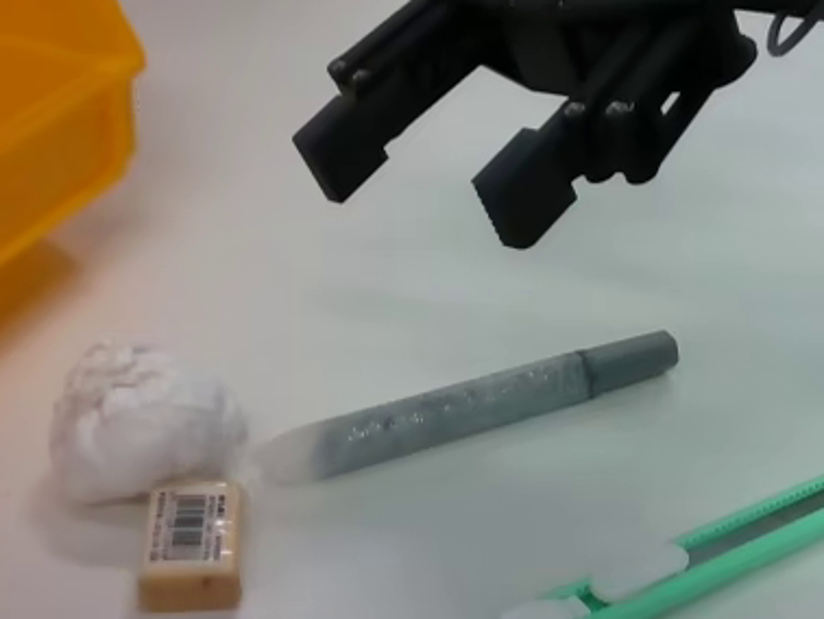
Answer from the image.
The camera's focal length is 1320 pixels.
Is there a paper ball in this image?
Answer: Yep
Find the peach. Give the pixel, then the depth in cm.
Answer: Not in frame
